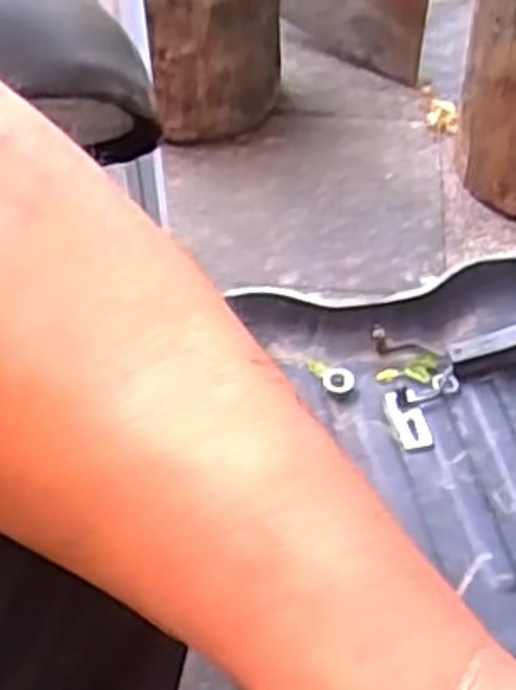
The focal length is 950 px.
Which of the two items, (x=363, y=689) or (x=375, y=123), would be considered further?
(x=375, y=123)

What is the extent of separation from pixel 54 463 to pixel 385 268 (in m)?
0.84

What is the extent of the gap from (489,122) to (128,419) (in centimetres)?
90.7

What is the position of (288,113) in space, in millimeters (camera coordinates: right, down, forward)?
(39, -281, 1237)

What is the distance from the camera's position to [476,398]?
2.839ft

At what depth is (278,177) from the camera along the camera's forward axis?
1143 millimetres

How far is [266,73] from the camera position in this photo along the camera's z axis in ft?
3.80

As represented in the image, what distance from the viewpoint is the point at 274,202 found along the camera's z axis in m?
1.11

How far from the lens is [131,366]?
0.24 m

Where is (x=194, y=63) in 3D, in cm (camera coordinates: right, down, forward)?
(-6.8, -30.1, 109.9)

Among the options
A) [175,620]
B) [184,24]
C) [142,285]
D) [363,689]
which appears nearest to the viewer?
[363,689]

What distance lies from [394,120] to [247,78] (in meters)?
0.21

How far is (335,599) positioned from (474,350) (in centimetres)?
69.5

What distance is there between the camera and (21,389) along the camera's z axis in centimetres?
23.5

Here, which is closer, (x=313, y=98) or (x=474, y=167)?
(x=474, y=167)

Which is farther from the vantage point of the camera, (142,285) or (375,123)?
(375,123)

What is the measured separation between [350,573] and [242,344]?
0.232ft

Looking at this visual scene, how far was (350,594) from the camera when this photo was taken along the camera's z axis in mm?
210

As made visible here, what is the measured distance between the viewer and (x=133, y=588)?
0.24 m

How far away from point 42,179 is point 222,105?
936 mm

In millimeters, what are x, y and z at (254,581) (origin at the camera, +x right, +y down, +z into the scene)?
(-1, 54, 214)

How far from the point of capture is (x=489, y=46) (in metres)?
1.03

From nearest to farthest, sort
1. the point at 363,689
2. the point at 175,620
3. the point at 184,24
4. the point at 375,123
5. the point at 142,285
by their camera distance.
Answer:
the point at 363,689 < the point at 175,620 < the point at 142,285 < the point at 184,24 < the point at 375,123
